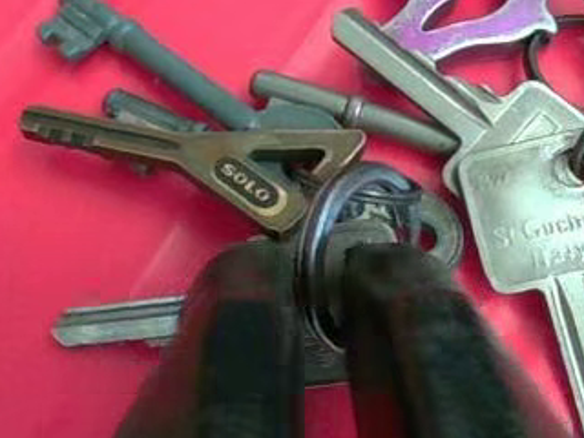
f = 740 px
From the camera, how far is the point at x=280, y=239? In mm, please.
approximately 107 mm
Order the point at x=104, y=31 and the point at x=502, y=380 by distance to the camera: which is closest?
the point at x=502, y=380
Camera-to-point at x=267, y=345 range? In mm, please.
approximately 69 mm
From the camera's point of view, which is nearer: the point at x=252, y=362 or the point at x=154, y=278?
the point at x=252, y=362
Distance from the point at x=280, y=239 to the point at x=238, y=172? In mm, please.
approximately 13 mm
